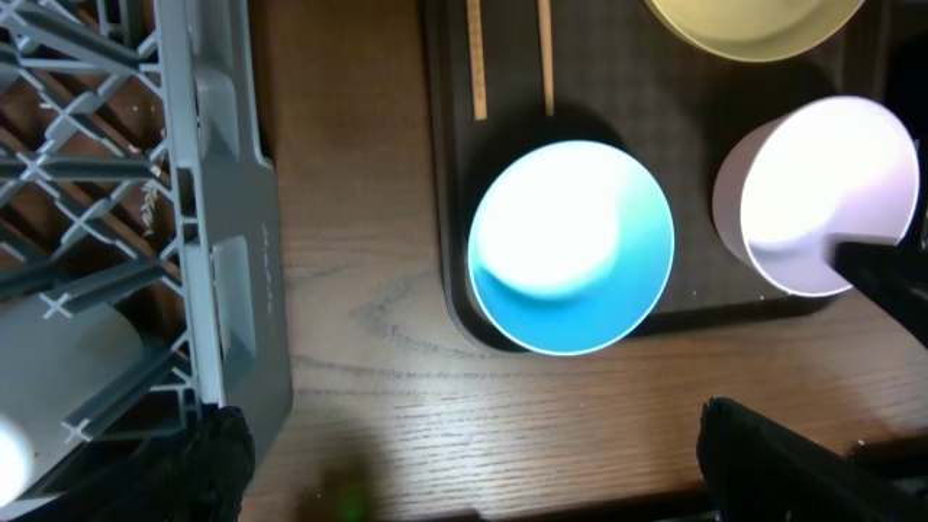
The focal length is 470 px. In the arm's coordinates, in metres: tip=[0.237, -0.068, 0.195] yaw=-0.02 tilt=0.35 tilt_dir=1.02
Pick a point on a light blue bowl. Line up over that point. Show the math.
Light blue bowl: pixel (572, 324)
Going straight down, the gripper lands at: (404, 267)
Offset right in the picture ≈ 0.100 m
Offset up in the picture ≈ -0.032 m
Picture right, in the arm's axes = (cos(yaw), sin(yaw)) = (cos(-0.02), sin(-0.02)) = (1.000, -0.020)
Picture up, in the arm's axes = (-sin(yaw), cos(yaw)) = (0.020, 1.000)
Move = offset right · picture right + offset up · picture up = 0.100 · (1.000, -0.020) + (-0.032) · (0.020, 1.000) = (0.099, -0.034) m
Target = tip + move = (0.237, -0.068) + (0.099, -0.034) = (0.336, -0.102) m
Length of the move = √(0.099² + (-0.034)²) = 0.105 m
Lined up to begin with (within 0.02 m)? 0.105 ≥ 0.02, so no
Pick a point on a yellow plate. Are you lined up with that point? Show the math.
Yellow plate: pixel (746, 29)
Going straight down, the gripper lands at: (404, 267)
Offset right in the picture ≈ 0.219 m
Offset up in the picture ≈ 0.153 m
Picture right, in the arm's axes = (cos(yaw), sin(yaw)) = (cos(-0.02), sin(-0.02)) = (1.000, -0.020)
Picture up, in the arm's axes = (-sin(yaw), cos(yaw)) = (0.020, 1.000)
Move = offset right · picture right + offset up · picture up = 0.219 · (1.000, -0.020) + 0.153 · (0.020, 1.000) = (0.222, 0.149) m
Target = tip + move = (0.237, -0.068) + (0.222, 0.149) = (0.459, 0.081) m
Length of the move = √(0.222² + 0.149²) = 0.267 m
Lined up (within 0.02 m)? 0.267 ≥ 0.02, so no
